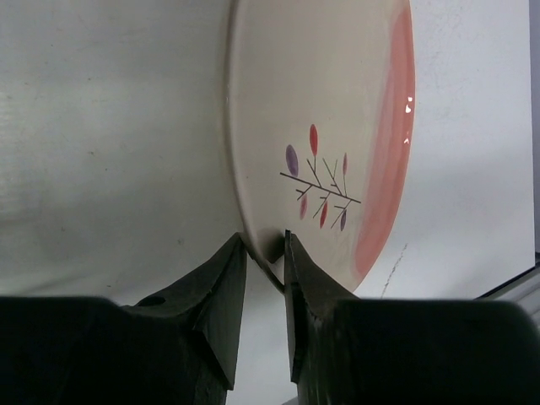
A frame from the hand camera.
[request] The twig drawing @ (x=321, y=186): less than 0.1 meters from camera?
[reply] no
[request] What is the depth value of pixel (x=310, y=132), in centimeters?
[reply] That's 22.8 centimeters.
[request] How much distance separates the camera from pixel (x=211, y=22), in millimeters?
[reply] It's roughly 197 millimeters from the lens.
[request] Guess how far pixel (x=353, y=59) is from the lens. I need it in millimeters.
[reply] Close to 251 millimeters.
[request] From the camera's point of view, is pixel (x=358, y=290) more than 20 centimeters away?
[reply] yes
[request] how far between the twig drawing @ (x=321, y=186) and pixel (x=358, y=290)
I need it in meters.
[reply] Straight line: 0.094 meters.
